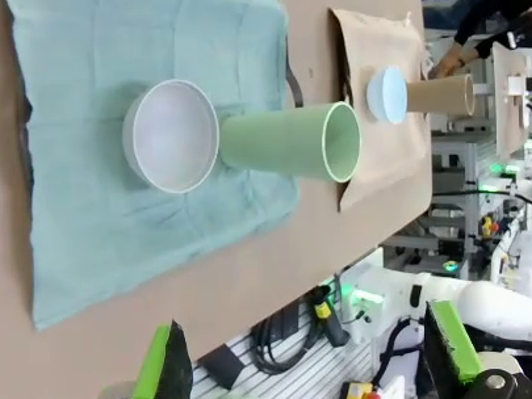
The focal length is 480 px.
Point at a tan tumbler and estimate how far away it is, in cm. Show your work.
Location: (448, 96)
Endpoints: (441, 79), (441, 113)
Span in the image = 113 - 79 = 34 px
Physical span ~ 8.0 cm
Distance from the camera = focal length * physical span / span in the image = 480 * 8.0 / 34 = 112.9 cm
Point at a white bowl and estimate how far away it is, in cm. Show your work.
Location: (171, 129)
Endpoints: (170, 80), (170, 192)
Span in the image = 192 - 80 = 112 px
Physical span ~ 12.4 cm
Distance from the camera = focal length * physical span / span in the image = 480 * 12.4 / 112 = 53.1 cm
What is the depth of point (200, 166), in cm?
54.4
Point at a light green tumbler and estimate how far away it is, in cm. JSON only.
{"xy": [311, 142], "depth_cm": 55.0}
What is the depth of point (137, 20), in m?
0.519
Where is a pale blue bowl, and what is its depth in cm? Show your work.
Location: (388, 87)
Endpoints: (386, 68), (386, 121)
Span in the image = 121 - 68 = 53 px
Physical span ~ 11.1 cm
Distance from the camera = focal length * physical span / span in the image = 480 * 11.1 / 53 = 100.5 cm
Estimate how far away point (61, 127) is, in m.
0.440
